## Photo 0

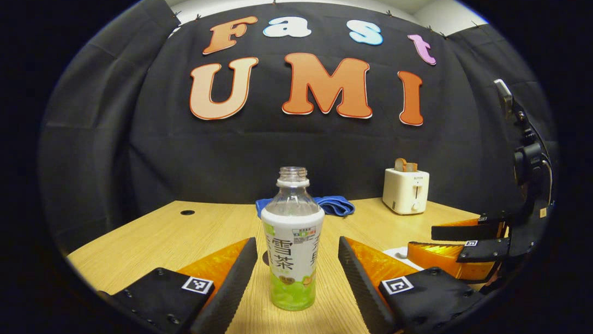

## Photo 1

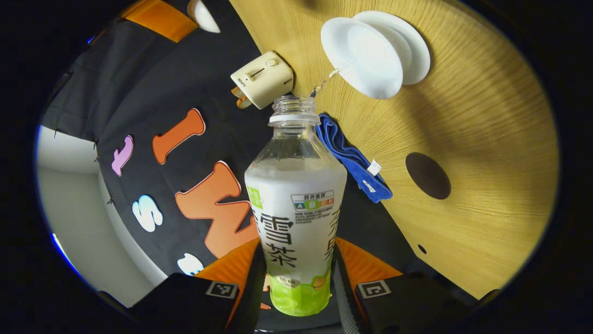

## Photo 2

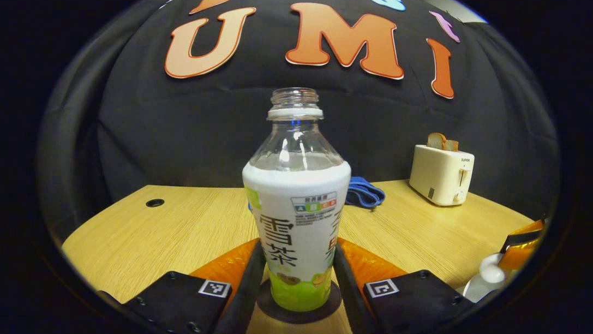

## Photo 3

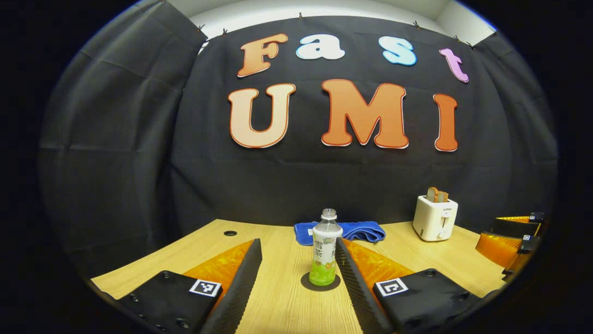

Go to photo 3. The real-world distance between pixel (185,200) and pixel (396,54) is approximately 1185 millimeters.
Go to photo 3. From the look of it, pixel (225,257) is 98 millimeters from the camera.
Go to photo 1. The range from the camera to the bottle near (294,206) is 80 millimeters.
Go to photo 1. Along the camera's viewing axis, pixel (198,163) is 582 millimeters out.
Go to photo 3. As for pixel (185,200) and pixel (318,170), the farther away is pixel (185,200).
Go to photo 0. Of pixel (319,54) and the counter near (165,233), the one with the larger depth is pixel (319,54).
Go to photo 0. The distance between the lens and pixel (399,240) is 319 millimeters.
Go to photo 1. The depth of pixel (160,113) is 514 millimeters.
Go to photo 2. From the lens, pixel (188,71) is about 363 millimeters away.
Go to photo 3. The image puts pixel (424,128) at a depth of 539 millimeters.
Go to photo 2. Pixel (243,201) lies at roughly 410 millimeters from the camera.
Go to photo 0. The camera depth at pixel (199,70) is 550 millimeters.
